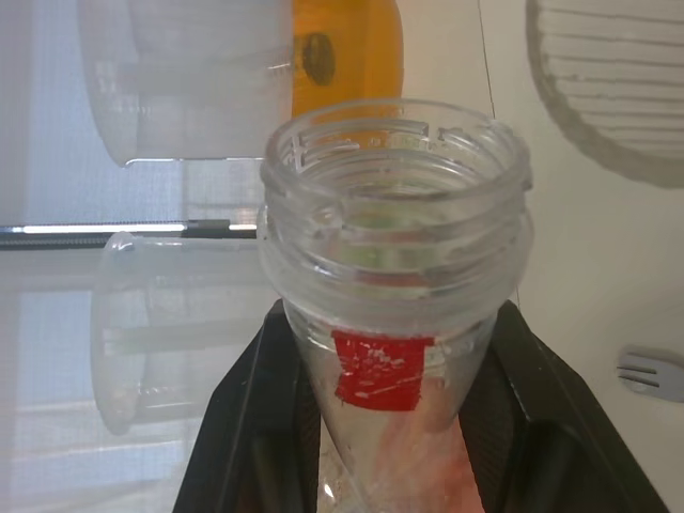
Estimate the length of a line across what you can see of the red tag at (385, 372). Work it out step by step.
True size: about 1.2 cm
Edges: (342, 369), (423, 375)
Size in pixels = sqrt((423 - 342)^2 + (375 - 369)^2) = 81 px
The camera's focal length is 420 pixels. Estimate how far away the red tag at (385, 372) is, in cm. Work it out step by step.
Depth = focal length * true size / size in pixels = 420 * 1.2 / 81 = 6.2 cm
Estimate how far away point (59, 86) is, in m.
0.771
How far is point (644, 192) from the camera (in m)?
0.150
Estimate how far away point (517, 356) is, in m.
0.064
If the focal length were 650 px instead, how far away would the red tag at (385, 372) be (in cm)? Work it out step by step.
Depth = focal length * true size / size in pixels = 650 * 1.2 / 81 = 9.6 cm
